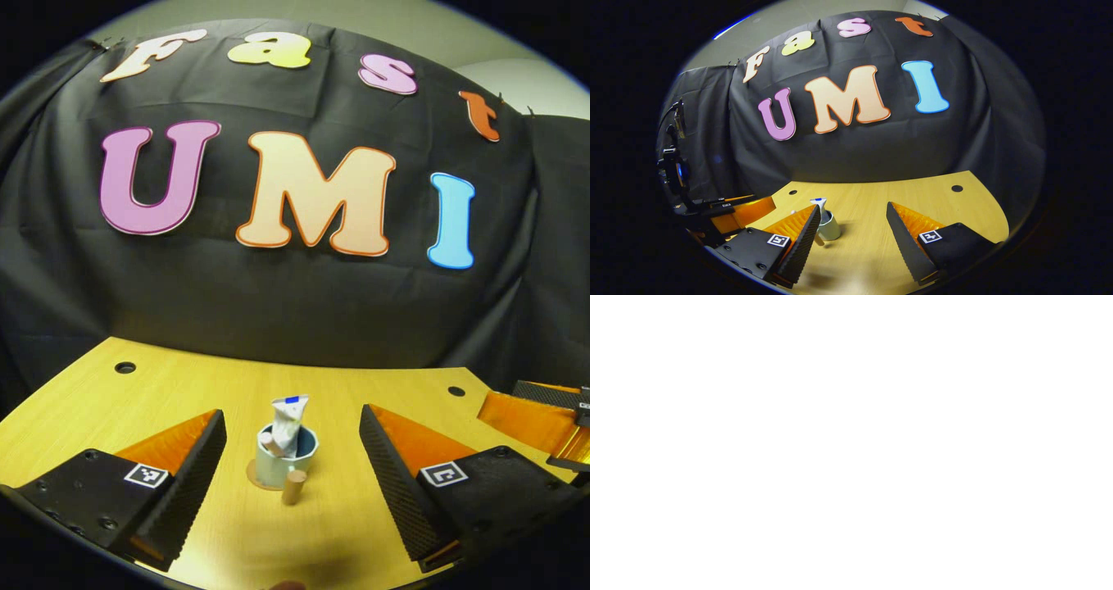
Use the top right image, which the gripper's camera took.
How far is the surface at column 812, row 89 away from the cup at column 831, row 230? Report lengths in centimeters.
66.1
I want to know how far the surface at column 782, row 104 is from the surface at column 847, row 104. Report lengths in centimeters.
33.9
Is the cup at column 831, row 230 farther from the camera than the surface at column 926, row 140, or is it the other way around?
surface at column 926, row 140
Measure the straight-line distance from the surface at column 757, row 102 to the surface at column 879, row 208. Report lengths in centimeters.
87.7
does the camera sit more than 94 cm from the surface at column 757, row 102
No.
